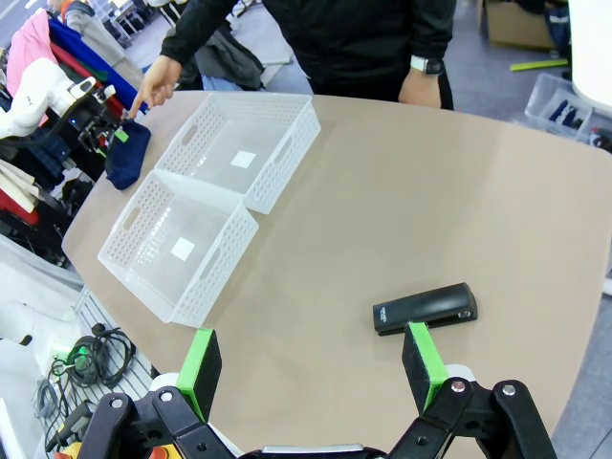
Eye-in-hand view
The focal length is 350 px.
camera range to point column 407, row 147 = 51 centimetres
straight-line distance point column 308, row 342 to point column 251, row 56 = 220 centimetres
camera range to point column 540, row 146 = 41 centimetres
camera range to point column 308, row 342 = 43 centimetres
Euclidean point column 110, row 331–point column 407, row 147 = 81 centimetres
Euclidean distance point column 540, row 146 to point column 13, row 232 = 280 centimetres
